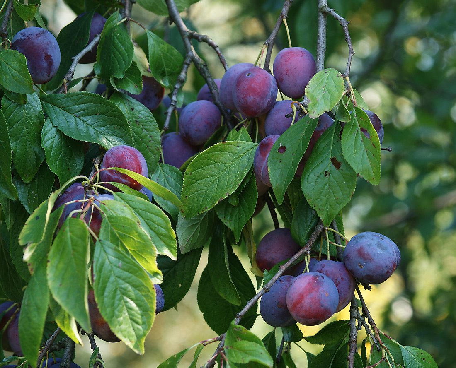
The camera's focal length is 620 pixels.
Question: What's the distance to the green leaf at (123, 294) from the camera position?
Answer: Roughly 13.4 in from the viewpoint.

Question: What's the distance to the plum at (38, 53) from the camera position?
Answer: Roughly 17.2 in from the viewpoint.

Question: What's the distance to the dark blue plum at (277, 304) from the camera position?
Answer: Roughly 17.0 in from the viewpoint.

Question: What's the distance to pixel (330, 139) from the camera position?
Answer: Roughly 16.7 in from the viewpoint.

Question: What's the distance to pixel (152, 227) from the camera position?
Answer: Roughly 14.7 in from the viewpoint.

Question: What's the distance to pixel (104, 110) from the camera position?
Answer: Roughly 17.2 in from the viewpoint.

